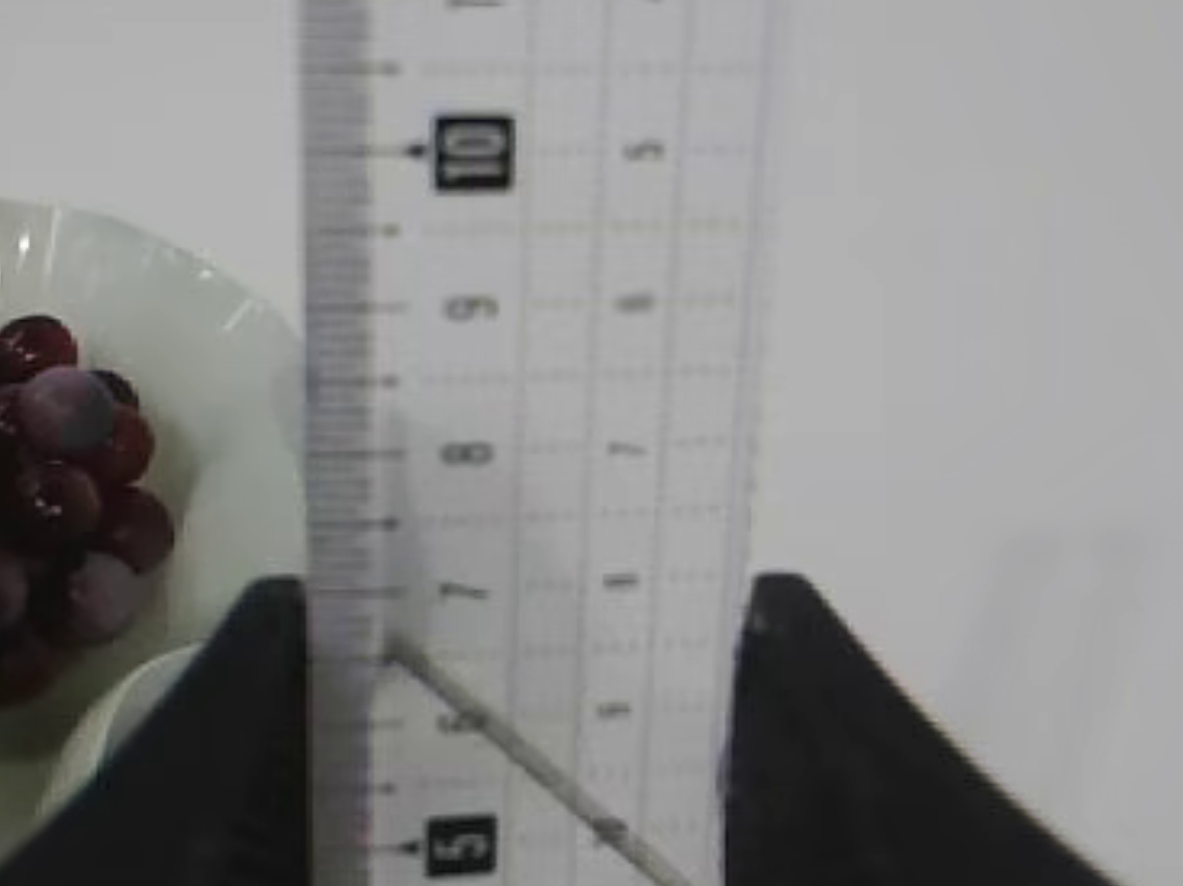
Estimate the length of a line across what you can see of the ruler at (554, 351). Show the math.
Real size ~ 2.9 cm
Endpoints: (311, 351), (755, 351)
Size in pixels = 755 - 311 = 444 px
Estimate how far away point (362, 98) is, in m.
0.096
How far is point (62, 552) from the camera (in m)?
0.312
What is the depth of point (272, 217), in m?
0.475
